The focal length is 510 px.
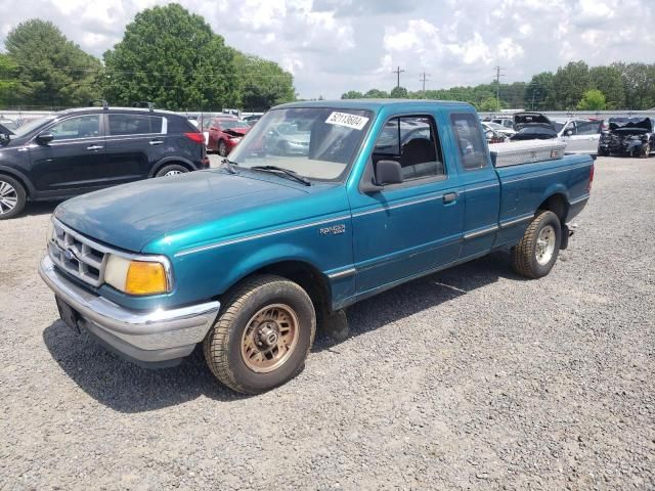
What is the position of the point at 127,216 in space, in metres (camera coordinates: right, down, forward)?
(-1.25, -0.18, 3.17)

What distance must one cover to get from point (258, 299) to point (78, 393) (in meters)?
1.39

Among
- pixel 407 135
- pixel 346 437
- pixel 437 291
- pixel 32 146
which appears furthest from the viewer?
pixel 32 146

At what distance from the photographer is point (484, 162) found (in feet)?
15.6

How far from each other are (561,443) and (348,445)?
4.04 feet

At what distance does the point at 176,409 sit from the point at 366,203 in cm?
190

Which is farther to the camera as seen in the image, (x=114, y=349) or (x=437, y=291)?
(x=437, y=291)

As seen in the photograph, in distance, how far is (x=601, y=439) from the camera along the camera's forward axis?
2961mm

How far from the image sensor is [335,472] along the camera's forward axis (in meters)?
2.69

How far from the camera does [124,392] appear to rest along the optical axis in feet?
11.1

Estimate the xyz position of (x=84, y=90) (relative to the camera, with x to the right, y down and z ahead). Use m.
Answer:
(-33.49, -21.36, 69.75)

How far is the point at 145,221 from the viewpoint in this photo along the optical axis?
305 centimetres

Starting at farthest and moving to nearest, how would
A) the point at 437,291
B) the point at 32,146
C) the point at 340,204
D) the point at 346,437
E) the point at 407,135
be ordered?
the point at 32,146 → the point at 437,291 → the point at 407,135 → the point at 340,204 → the point at 346,437

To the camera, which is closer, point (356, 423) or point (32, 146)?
point (356, 423)

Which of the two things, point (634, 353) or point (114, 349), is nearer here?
point (114, 349)

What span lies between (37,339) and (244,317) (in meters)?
2.10

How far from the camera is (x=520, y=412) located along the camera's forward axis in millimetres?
3217

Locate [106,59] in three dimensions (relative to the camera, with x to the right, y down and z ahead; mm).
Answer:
(-28700, -24172, 65875)

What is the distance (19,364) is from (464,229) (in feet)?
12.2

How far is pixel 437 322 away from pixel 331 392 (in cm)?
149

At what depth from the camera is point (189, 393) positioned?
11.1ft

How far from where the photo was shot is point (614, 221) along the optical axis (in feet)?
28.7

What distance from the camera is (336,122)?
4016 mm
